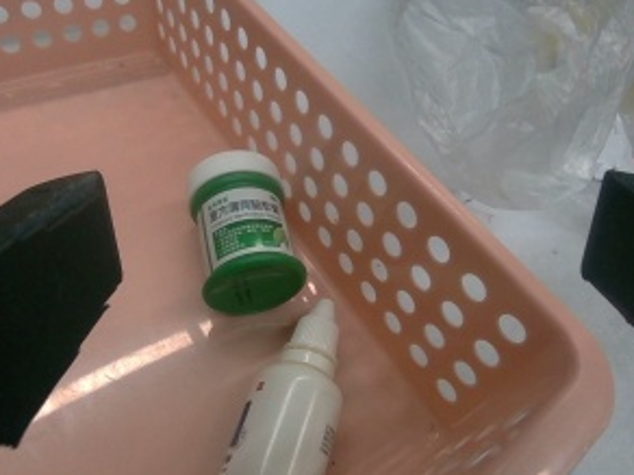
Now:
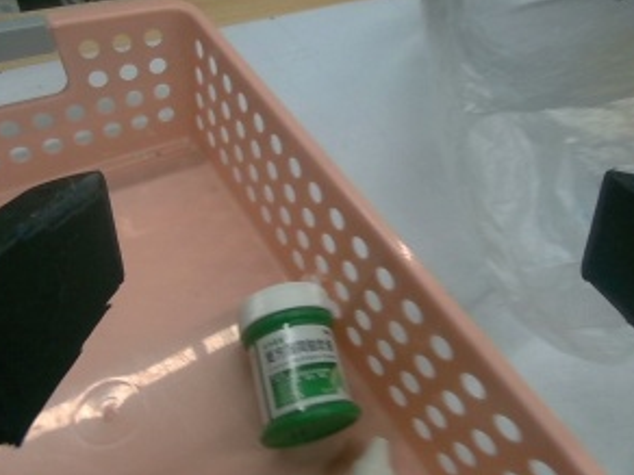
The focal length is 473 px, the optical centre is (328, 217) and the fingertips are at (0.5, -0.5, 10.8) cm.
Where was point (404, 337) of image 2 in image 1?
[363, 207]
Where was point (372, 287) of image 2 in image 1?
[333, 162]
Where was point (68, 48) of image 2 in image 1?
out of view
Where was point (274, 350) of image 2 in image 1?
[218, 209]
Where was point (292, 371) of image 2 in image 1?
[233, 226]
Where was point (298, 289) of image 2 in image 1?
[246, 157]
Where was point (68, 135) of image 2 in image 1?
[26, 35]
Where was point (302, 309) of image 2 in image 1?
[248, 173]
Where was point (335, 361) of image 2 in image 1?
[280, 224]
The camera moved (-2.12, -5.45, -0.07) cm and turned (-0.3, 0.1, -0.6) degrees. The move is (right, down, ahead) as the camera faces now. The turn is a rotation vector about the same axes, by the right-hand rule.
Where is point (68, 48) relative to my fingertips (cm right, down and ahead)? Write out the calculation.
Match in image 1: out of view, so can't triangulate
Depth by eye ≈ 21.2 cm
Right of the camera ≈ -11.8 cm
Down from the camera ≈ -7.7 cm
Offset = (right, down, depth) − fingertips = (-11.8, -7.7, 21.2) − (0.5, -0.5, 10.8) = (-12.3, -7.2, 10.4) cm
Would closing now pinch that exact spot? no
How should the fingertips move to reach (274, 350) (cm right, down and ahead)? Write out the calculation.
Match in image 1: (218, 209)
Lens distortion: small
Without the rotation = (218, 209) rotated by (0.3, -0.1, 0.6) degrees = (217, 205)
Disparity in y = 205 − 350 = -145 px
Pixels from centre = 205 − 217 = -12 px
Depth = (focal length × move down − pixels from centre × move ahead) / disparity = (473 × (-5.45) − (-12) × (-0.07)) / (-145) = (-2577.85 − 0.84) / (-145) = -2578.69 / (-145) = 17.8 cm
Right of the camera = (x − centre x) × depth / focal length = (274 − 328) × 17.8 / 473 = -2.0 cm
Down from the camera = (y − centre y) × depth / focal length = (350 − 217) × 17.8 / 473 = 5.0 cm
Offset = (right, down, depth) − fingertips = (-2.0, 5.0, 17.8) − (0.5, -0.5, 10.8) = (-2.5, 5.5, 7.0) cm
Would closing now pinch that exact spot? no
